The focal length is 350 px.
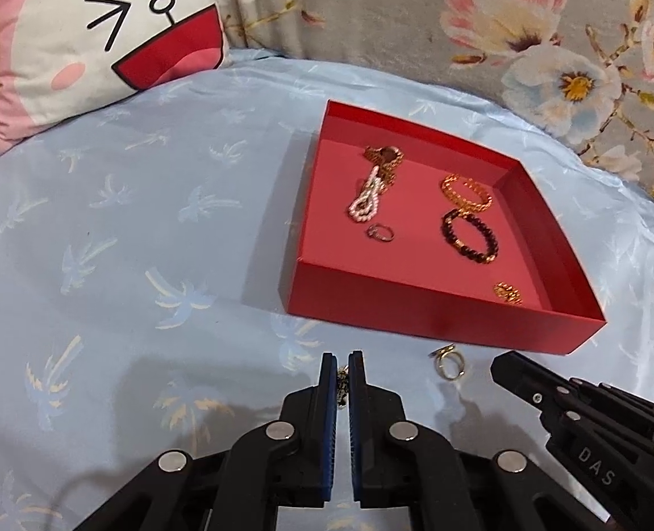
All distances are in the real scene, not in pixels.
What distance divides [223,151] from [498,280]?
28.5cm

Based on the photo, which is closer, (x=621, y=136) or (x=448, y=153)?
(x=448, y=153)

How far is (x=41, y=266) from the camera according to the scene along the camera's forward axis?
18.9 centimetres

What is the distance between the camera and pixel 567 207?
16.30 inches

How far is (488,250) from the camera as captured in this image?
305 millimetres

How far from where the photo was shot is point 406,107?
453mm

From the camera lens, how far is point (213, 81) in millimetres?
402

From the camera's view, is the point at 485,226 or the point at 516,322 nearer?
the point at 516,322

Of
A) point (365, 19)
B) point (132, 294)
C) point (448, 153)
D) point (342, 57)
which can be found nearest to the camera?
point (132, 294)

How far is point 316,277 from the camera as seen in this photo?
18.9 cm

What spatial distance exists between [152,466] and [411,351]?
182mm

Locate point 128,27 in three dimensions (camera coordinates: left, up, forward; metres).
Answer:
(0.239, 0.282, 0.293)

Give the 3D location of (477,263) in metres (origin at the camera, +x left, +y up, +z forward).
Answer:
(-0.133, 0.002, 0.292)

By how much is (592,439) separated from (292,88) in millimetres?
476

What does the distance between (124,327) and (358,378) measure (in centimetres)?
15.2

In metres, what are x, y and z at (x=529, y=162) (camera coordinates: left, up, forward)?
(-0.301, 0.156, 0.446)

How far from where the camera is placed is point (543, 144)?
1.598 ft

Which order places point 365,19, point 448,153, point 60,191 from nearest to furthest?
point 60,191
point 448,153
point 365,19

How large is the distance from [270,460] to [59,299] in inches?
7.75

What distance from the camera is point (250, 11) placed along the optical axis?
1.503 feet

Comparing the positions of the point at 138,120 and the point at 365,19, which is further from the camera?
the point at 365,19

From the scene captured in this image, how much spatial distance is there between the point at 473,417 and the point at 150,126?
403 millimetres

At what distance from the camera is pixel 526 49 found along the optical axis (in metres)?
0.41
